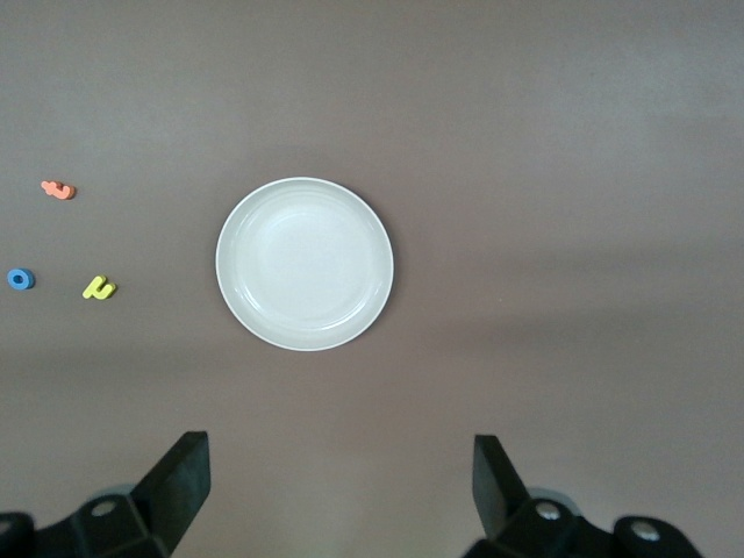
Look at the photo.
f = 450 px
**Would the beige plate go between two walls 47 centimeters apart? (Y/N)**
Y.

